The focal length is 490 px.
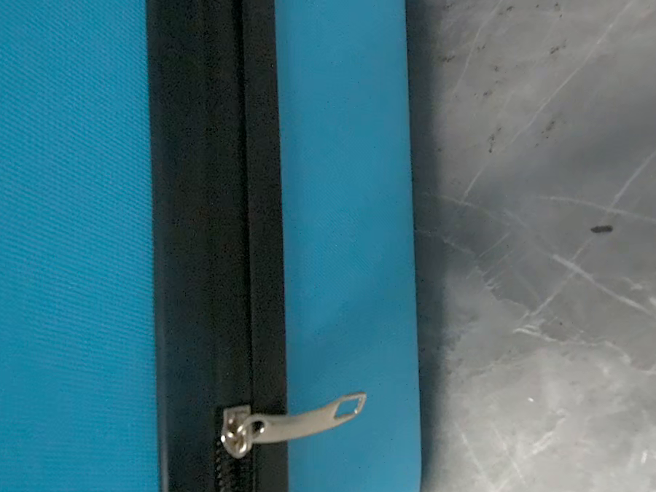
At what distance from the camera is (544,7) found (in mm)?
191

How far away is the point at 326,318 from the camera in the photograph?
5.62 inches

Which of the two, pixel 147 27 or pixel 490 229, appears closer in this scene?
pixel 147 27

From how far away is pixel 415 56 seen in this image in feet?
0.78

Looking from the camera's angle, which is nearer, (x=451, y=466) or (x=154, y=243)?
(x=154, y=243)

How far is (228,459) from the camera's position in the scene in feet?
0.38

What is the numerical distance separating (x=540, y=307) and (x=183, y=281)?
0.13 meters

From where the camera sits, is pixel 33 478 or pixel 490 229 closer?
pixel 33 478

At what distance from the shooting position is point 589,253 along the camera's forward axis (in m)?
0.17

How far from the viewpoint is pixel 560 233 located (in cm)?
17.3

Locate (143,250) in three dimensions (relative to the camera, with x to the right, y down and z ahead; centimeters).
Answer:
(-4.0, 0.1, 11.1)

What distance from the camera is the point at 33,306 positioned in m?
0.10

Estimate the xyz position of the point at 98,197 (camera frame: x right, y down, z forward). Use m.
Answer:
(-0.047, -0.009, 0.107)

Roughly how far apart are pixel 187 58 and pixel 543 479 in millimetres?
167

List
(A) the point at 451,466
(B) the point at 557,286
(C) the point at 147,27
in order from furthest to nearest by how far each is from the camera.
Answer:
(A) the point at 451,466
(B) the point at 557,286
(C) the point at 147,27

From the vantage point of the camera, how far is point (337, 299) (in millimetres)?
147

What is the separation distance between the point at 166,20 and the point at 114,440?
0.283ft

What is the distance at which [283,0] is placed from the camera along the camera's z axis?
0.461 feet

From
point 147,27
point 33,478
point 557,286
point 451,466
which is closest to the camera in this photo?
point 33,478

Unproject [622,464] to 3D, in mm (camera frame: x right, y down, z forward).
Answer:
(95, 66, 147)

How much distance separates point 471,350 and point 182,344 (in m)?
0.12

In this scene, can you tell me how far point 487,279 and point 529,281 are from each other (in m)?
0.02

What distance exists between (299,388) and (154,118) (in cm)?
7.2
